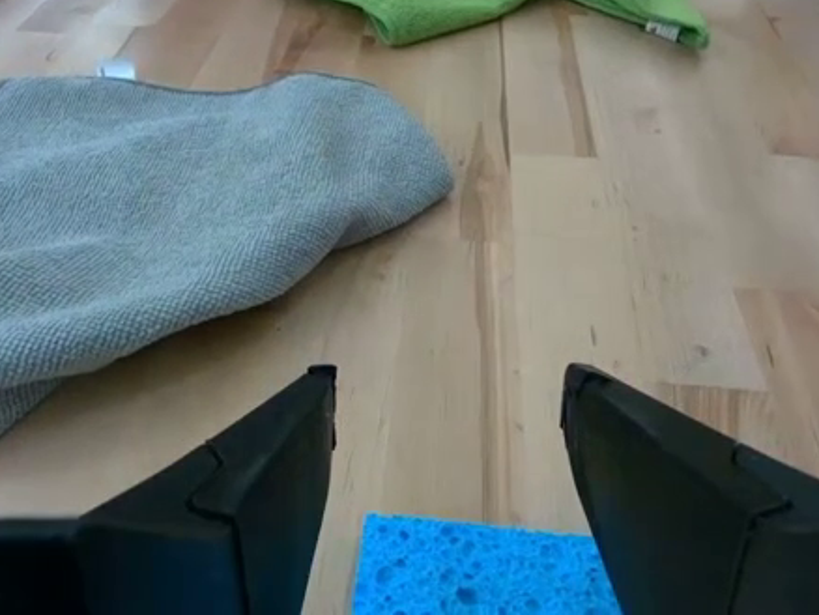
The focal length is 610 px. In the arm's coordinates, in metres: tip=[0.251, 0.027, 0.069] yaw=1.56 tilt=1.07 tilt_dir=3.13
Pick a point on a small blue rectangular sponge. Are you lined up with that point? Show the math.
Small blue rectangular sponge: pixel (487, 569)
Where the gripper would land, going straight down: (435, 534)
Gap right in the image ~ 0.014 m
Gap up in the image ~ -0.010 m
Image right, in the arm's axes = (cos(yaw), sin(yaw)) = (cos(1.56), sin(1.56)) = (0.011, 1.000)
Image up, in the arm's axes = (-sin(yaw), cos(yaw)) = (-1.000, 0.011)
Move = gap right * image right + gap up * image up = 0.014 * (0.011, 1.000) + (-0.010) * (-1.000, 0.011) = (0.010, 0.014) m
Target = tip + move = (0.251, 0.027) + (0.010, 0.014) = (0.261, 0.041) m
Distance to move = sqrt(0.010**2 + 0.014**2) = 0.017 m
Lined up (within 0.02 m)? 0.017 < 0.02, so yes
